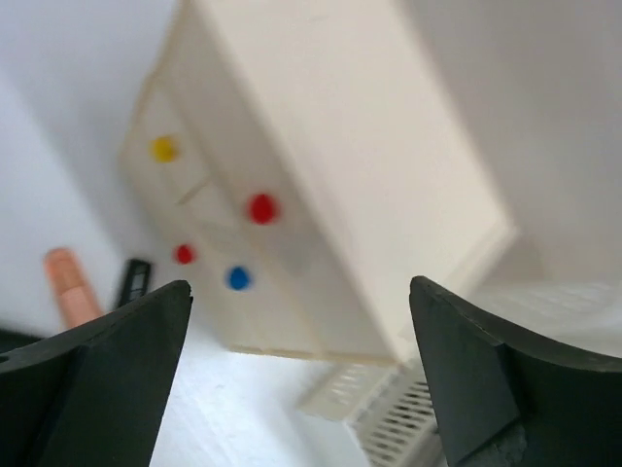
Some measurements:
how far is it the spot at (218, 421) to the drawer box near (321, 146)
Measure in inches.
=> I get 12.0 in.
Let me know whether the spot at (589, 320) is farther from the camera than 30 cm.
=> Yes
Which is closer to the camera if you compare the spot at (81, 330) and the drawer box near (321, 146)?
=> It's the spot at (81, 330).
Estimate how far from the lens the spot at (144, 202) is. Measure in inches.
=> 14.8 in from the camera.
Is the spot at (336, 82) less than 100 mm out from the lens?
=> No
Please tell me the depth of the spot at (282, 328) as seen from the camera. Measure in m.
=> Roughly 0.296 m from the viewpoint.
